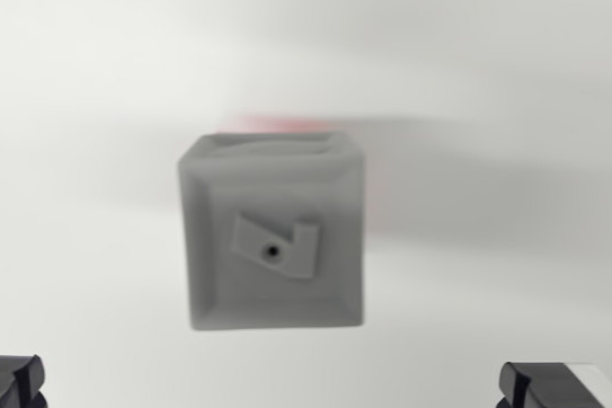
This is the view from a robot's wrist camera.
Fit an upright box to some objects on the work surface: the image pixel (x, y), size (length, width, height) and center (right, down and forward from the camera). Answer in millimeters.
1. gray plastic cube: [274, 222]; [55, 52, 107]; [-11, -1, 220] mm

